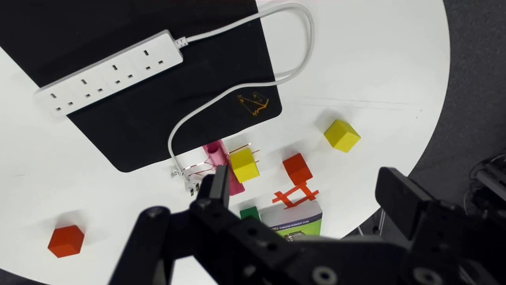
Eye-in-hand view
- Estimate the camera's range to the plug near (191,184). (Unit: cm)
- approx. 64.5 centimeters
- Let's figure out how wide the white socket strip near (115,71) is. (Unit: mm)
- approx. 49 millimeters
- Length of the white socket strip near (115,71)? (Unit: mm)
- approx. 233 millimeters
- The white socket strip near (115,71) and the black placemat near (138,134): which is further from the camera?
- the black placemat
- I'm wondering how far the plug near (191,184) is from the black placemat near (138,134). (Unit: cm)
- approx. 18.3 centimeters
